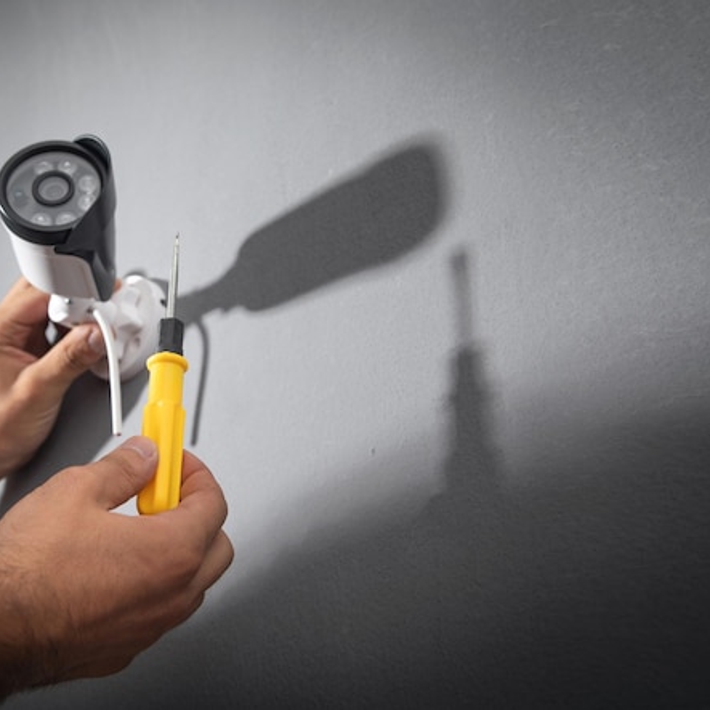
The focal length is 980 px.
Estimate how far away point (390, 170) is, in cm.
67.9
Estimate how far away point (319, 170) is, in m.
0.716
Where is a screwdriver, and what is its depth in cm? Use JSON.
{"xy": [164, 407], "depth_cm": 57.5}
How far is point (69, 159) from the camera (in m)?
0.668
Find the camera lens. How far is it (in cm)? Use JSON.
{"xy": [52, 188], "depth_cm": 65.8}
